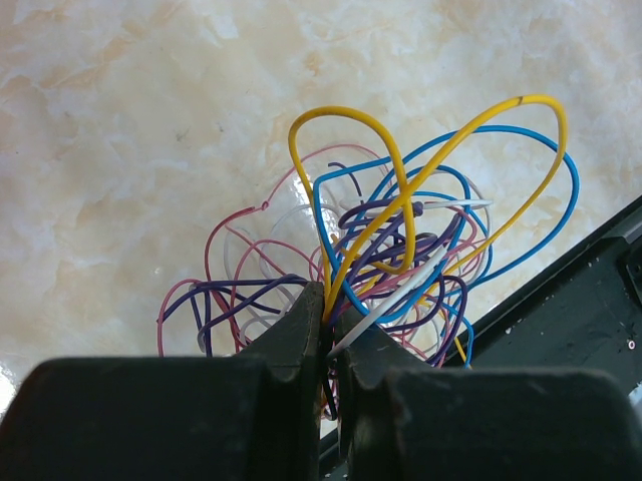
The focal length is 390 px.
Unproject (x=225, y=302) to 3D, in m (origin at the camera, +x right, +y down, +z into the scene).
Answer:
(-0.057, 0.034, 0.219)

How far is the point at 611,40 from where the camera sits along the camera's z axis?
1.134ft

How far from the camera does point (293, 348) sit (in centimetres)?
8.5

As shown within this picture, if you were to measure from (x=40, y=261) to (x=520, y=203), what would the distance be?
31.3cm

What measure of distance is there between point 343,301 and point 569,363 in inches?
10.80

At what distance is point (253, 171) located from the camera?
0.755ft

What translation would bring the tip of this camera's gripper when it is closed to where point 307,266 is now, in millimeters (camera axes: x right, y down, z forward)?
(-12, -4, 91)

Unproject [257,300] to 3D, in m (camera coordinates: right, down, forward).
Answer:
(-0.040, 0.034, 0.228)

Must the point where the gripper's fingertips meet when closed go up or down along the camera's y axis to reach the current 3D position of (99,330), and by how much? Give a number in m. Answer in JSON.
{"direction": "down", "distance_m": 0.027}

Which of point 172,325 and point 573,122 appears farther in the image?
point 573,122

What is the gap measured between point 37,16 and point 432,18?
242 mm

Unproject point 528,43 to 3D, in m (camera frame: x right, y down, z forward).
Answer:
(0.162, -0.159, 0.310)

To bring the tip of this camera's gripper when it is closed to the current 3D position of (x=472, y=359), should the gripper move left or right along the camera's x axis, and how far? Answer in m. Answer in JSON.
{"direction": "right", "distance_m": 0.104}

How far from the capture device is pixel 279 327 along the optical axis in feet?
0.324

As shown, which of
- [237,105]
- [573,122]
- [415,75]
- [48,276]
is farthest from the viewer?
[573,122]

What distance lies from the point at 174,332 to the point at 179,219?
0.201 ft

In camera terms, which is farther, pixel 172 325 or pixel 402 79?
pixel 402 79

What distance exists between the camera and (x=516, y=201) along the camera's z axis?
0.299 meters

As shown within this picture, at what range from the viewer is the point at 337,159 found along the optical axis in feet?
0.817

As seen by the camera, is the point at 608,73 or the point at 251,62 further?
the point at 608,73

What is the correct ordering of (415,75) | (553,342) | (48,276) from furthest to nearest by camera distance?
(553,342) > (415,75) > (48,276)

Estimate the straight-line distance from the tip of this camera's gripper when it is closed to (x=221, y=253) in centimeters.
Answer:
9.6

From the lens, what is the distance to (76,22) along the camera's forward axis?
201 mm

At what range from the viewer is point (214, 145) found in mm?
223

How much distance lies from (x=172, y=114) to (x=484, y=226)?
21.6 cm

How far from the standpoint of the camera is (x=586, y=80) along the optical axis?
33.2 cm

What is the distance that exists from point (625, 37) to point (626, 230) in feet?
0.578
